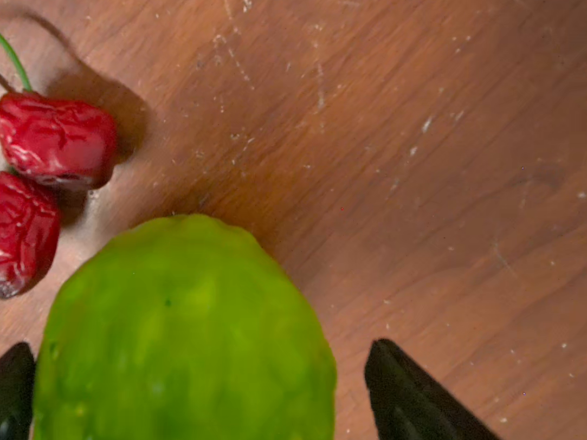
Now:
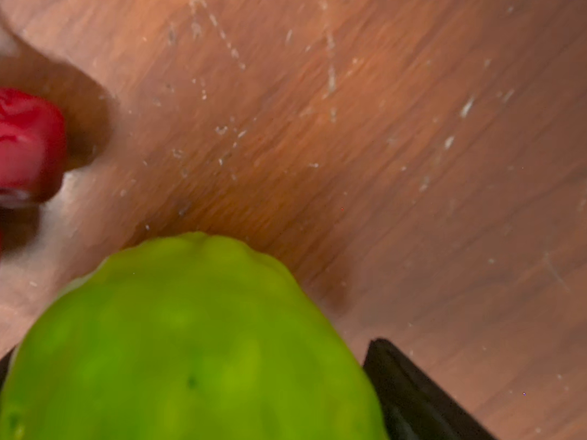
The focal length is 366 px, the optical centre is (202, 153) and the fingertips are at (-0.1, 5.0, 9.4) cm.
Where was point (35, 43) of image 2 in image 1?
[95, 66]
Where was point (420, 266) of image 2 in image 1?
[393, 252]
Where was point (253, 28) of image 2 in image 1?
[261, 59]
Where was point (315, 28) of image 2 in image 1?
[308, 61]
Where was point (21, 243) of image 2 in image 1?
[74, 222]
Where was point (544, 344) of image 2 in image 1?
[498, 322]
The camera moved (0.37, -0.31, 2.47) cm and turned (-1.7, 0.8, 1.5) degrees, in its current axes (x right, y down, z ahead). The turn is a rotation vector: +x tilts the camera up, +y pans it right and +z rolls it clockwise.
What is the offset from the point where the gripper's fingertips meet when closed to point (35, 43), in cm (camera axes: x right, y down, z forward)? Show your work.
In image 1: (95, 66)
Lens distortion: small
Without the rotation = (95, 66) rotated by (1.7, -0.8, -1.5) degrees = (86, 57)
Disparity in x = 86 - 35 = 51 px
Pixels from centre = 86 - 202 = -116 px
Depth = (focal length × move right - pixels from centre × move ahead) / disparity = (366 × 0.37 - (-116) × 2.47) / 51 = (135.42 - (-286.52)) / 51 = 421.94 / 51 = 8.3 cm
Right of the camera ≈ -3.8 cm
Down from the camera ≈ -2.3 cm
From the fingertips = (right, down, depth) - fingertips = (-3.8, -2.3, 8.3) - (-0.1, 5.0, 9.4) = (-3.7, -7.3, -1.1) cm
If I closed now, would that point be between the fingertips? no
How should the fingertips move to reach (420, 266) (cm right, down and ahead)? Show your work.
In image 1: (393, 252)
Lens distortion: small
Without the rotation = (393, 252) rotated by (1.7, -0.8, -1.5) degrees = (388, 235)
Disparity in x = 388 - 420 = -32 px
Pixels from centre = 388 - 202 = 186 px
Depth = (focal length × move right - pixels from centre × move ahead) / disparity = (366 × 0.37 - 186 × 2.47) / (-32) = (135.42 - 459.42) / (-32) = -324 / (-32) = 10.1 cm
Right of the camera ≈ 6.1 cm
Down from the camera ≈ 2.9 cm
From the fingertips = (right, down, depth) - fingertips = (6.1, 2.9, 10.1) - (-0.1, 5.0, 9.4) = (6.2, -2.1, 0.7) cm
If I closed now, would that point be between the fingertips? no
